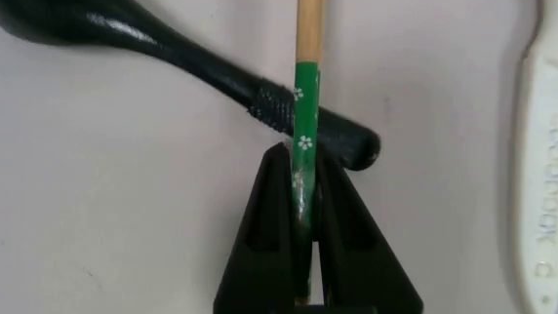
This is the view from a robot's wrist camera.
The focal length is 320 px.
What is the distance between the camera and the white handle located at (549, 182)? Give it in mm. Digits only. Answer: 153
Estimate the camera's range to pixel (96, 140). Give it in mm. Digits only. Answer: 149
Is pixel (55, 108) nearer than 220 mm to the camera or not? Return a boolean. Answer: true
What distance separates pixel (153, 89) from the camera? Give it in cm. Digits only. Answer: 15.3
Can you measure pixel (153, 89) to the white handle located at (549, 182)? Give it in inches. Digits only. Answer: 7.8
